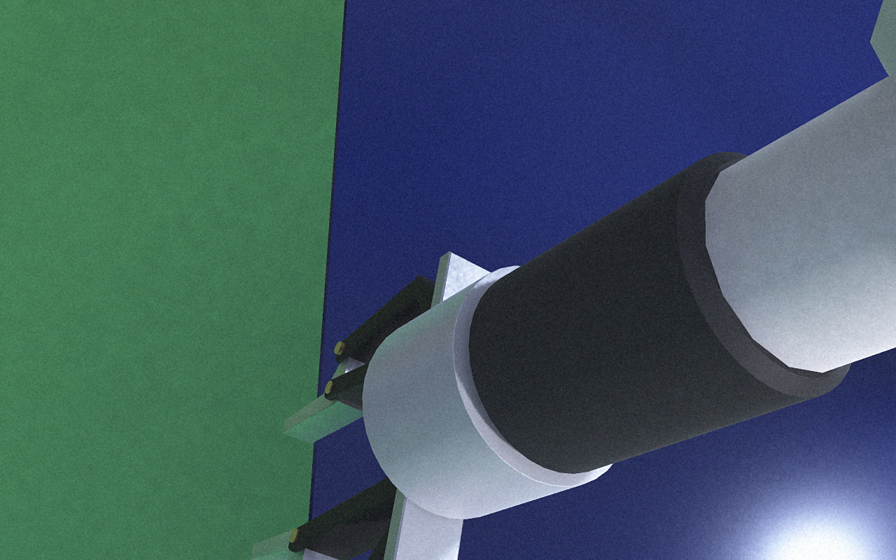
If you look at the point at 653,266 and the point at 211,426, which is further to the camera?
the point at 211,426

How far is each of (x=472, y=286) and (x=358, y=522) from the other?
0.281ft

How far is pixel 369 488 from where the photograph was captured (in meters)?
0.29

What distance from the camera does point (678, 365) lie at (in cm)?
19.8

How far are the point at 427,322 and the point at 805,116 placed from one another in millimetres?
490

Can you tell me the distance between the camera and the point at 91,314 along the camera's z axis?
1281 mm

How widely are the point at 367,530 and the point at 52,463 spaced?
0.99m

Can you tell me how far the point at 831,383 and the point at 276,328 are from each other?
3.665ft

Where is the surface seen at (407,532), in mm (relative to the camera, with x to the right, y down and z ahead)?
(-11, 65, 269)

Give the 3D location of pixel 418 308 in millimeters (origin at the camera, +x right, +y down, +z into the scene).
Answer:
(-9, 9, 329)

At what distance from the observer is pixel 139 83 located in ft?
4.81

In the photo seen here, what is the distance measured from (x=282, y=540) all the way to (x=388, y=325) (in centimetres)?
7.7

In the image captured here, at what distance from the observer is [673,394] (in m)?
0.20

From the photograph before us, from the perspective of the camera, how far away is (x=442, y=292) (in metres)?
0.31

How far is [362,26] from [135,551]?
2.293 ft

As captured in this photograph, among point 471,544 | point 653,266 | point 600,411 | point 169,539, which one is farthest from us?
point 169,539

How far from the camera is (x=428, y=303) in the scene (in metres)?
0.31

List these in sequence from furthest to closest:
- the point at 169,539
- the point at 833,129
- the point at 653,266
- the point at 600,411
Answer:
the point at 169,539, the point at 600,411, the point at 653,266, the point at 833,129

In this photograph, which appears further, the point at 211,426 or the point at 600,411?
the point at 211,426

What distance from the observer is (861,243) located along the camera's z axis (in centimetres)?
16.9

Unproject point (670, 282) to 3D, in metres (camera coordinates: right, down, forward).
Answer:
(0.041, 0.000, 0.194)

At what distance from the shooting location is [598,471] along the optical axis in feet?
0.84
